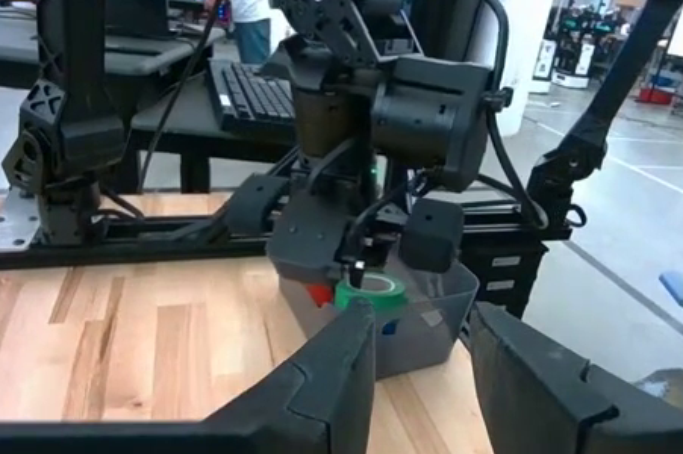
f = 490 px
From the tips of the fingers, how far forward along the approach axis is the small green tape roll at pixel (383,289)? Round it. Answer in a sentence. In the pointing direction, the distance still to close between the jaws and the small green tape roll at pixel (383,289) is 27 cm.
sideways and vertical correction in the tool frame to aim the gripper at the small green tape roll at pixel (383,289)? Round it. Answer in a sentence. To line the gripper up with the small green tape roll at pixel (383,289) in its own frame, it should move 1 cm to the left and 13 cm down.
